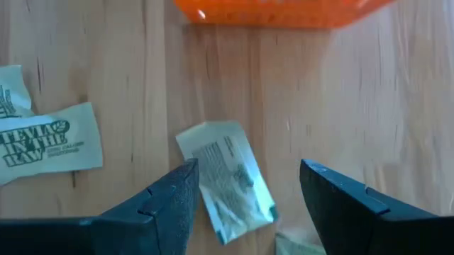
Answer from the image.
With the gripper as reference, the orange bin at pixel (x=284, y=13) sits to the right.
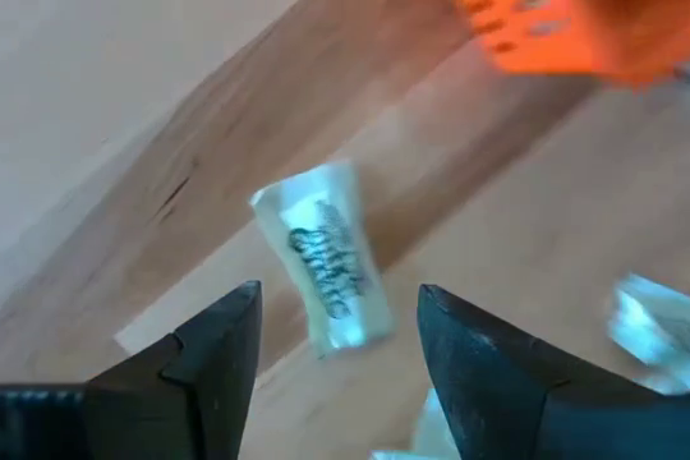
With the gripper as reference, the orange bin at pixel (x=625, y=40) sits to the right.
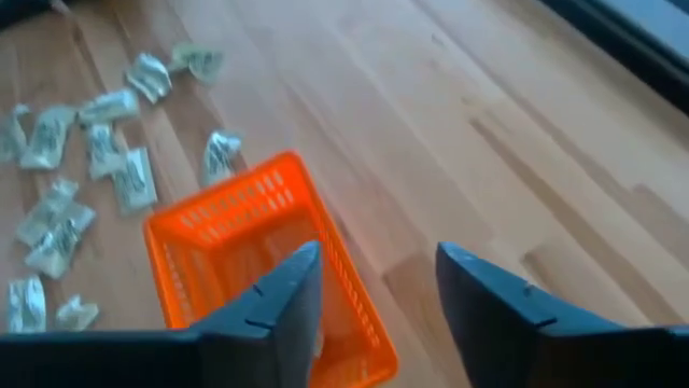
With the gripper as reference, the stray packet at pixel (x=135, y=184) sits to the left.
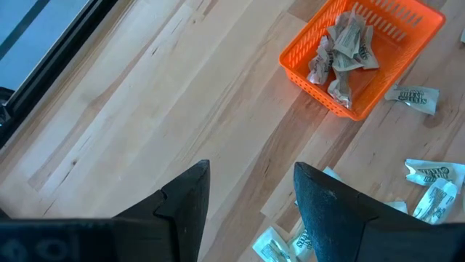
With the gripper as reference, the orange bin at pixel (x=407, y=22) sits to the right.
